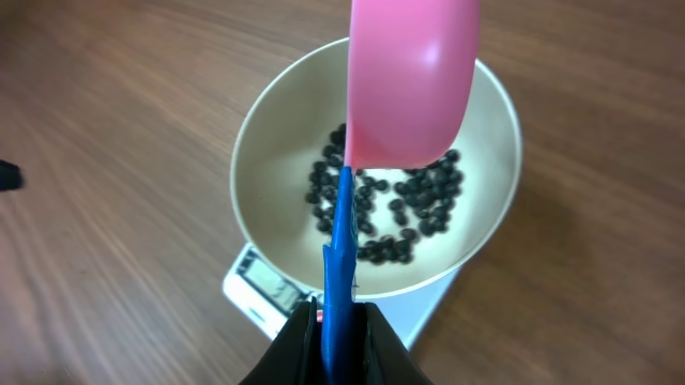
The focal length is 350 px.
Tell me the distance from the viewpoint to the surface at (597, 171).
In camera coordinates, the surface at (597, 171) has a depth of 25 cm.
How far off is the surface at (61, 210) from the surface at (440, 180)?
Taking depth into account, the surface at (440, 180) and the surface at (61, 210) are 44 cm apart.
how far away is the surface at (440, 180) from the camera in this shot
The distance from the camera to the surface at (440, 180) is 24 cm.
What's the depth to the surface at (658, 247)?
The distance between the lens and the surface at (658, 247) is 23 cm.
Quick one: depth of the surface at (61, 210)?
The camera sees the surface at (61, 210) at a depth of 41 cm.
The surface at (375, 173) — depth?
The camera sees the surface at (375, 173) at a depth of 26 cm.
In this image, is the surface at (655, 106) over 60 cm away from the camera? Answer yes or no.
no
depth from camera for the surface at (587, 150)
The estimated depth of the surface at (587, 150) from the camera is 26 cm.
